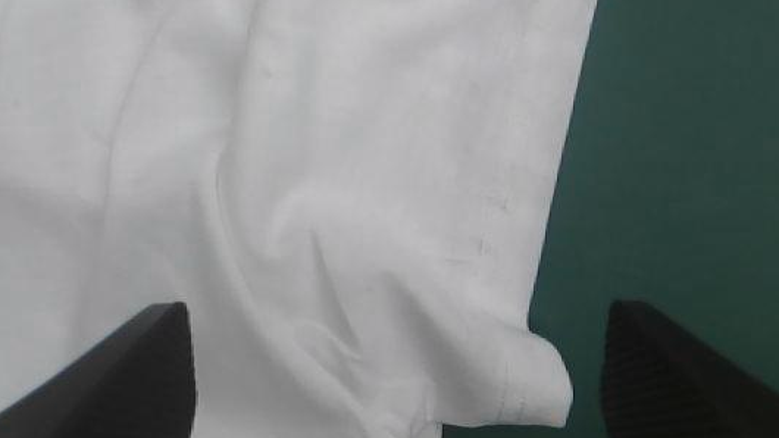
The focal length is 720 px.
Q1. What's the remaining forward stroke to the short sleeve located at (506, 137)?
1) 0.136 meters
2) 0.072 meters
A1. 1

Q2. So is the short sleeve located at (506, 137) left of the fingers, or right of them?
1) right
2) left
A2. 1

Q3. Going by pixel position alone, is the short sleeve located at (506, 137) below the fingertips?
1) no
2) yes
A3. 1

